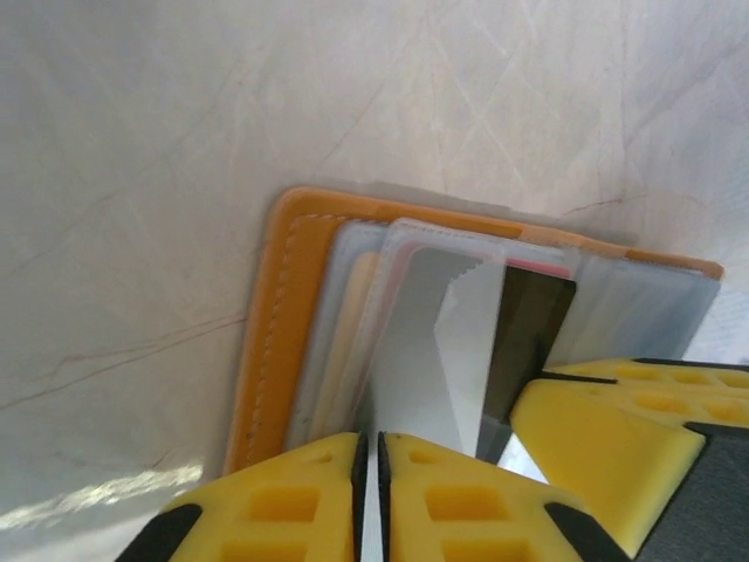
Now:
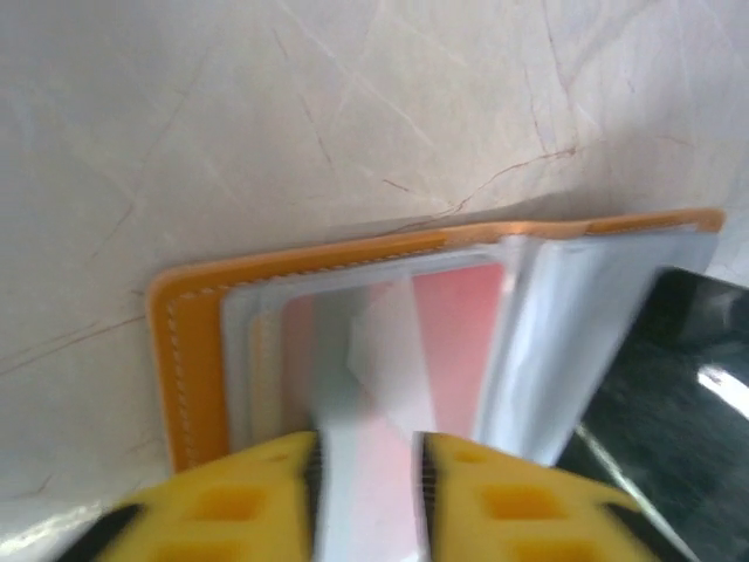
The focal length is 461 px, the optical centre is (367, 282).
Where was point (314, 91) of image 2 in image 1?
[448, 128]
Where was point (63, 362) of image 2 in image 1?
[206, 345]
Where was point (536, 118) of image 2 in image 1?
[599, 170]
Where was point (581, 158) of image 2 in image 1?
[625, 208]
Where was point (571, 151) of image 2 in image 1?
[619, 201]
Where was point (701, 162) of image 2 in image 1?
[710, 221]
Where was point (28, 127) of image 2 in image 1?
[238, 133]
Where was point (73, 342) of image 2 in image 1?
[218, 327]
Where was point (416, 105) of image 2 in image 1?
[517, 149]
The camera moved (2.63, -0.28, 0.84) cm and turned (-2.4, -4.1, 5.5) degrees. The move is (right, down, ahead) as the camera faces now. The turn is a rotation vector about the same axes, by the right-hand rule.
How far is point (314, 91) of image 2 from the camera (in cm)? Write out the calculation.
In image 1: (448, 128)
Lens distortion: small
Corrected for the turn = (448, 128) rotated by (2.4, 4.1, -5.5) degrees = (467, 95)
Parallax in x = 467 - 314 = 153 px
Pixels from centre = 467 - 367 = 100 px
Depth = (focal length × move right - pixels from centre × move ahead) / parallax = (461 × 2.63 - 100 × 0.84) / 153 = (1212.43 - 84) / 153 = 1128.43 / 153 = 7.4 cm
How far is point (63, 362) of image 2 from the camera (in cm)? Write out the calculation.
In image 1: (206, 345)
Lens distortion: small
Corrected for the turn = (206, 345) rotated by (2.4, 4.1, -5.5) degrees = (249, 337)
Parallax in x = 249 - 63 = 186 px
Pixels from centre = 249 - 367 = -118 px
Depth = (focal length × move right - pixels from centre × move ahead) / parallax = (461 × 2.63 - (-118) × 0.84) / 186 = (1212.43 - (-99.12)) / 186 = 1311.55 / 186 = 7.1 cm
